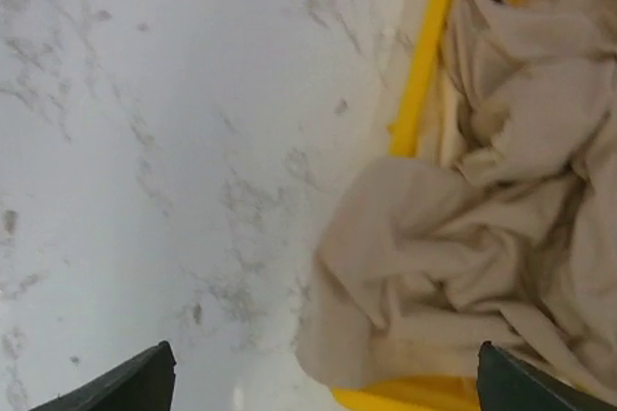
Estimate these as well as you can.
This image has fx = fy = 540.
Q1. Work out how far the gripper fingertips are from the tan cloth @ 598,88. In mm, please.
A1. 236 mm

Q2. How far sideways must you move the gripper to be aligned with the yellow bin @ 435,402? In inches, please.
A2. 2.7 in to the right

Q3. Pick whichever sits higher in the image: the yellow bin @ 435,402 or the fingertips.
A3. the fingertips

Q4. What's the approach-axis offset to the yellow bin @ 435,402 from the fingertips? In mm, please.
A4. 82 mm

